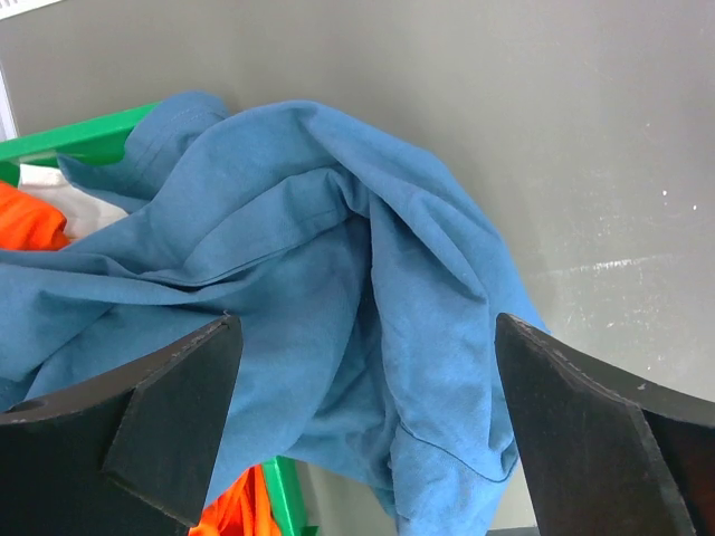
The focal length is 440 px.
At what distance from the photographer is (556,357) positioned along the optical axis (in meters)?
0.101

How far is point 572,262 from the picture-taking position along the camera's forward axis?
294 mm

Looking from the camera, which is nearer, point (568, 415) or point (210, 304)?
point (568, 415)

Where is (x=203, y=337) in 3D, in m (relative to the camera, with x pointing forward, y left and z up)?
(0.119, 0.044, -0.019)

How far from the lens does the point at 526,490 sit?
318mm

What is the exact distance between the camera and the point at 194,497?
110 millimetres

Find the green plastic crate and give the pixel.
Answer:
[91,133]

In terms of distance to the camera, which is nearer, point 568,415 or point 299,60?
point 568,415

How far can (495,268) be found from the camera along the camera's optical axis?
0.228m

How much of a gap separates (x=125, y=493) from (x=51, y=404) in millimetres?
21

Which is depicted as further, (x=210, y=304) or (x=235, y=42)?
(x=235, y=42)

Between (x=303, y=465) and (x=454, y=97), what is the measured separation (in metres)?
0.291

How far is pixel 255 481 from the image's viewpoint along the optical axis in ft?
0.913

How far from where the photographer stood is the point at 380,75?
0.294m

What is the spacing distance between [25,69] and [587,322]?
45.0cm

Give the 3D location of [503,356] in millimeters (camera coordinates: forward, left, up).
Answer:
(138, -44, -28)

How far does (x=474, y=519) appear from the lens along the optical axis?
22.4 centimetres

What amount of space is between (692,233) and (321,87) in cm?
26.6
